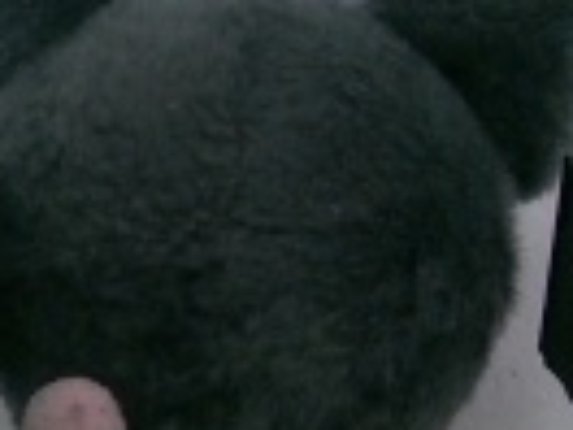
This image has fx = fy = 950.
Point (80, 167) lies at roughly 8.2 cm from the camera.
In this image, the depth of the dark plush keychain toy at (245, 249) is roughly 8.1 cm.
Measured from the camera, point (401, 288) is 8.5 cm away.
